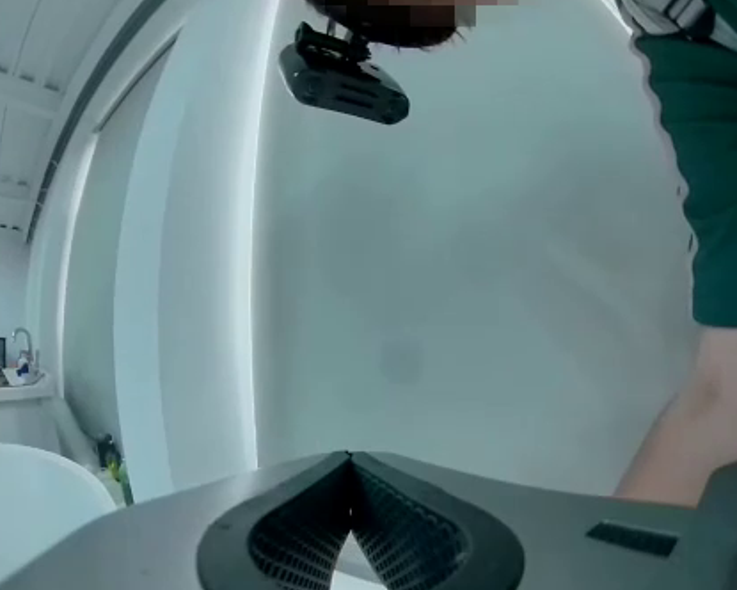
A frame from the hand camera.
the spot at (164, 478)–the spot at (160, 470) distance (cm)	1.5
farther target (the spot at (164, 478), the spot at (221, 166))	spot at (221, 166)
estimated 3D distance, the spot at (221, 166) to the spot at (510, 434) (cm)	62.9
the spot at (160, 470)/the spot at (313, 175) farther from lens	spot at (313, 175)
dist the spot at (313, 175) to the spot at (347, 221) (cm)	12.0
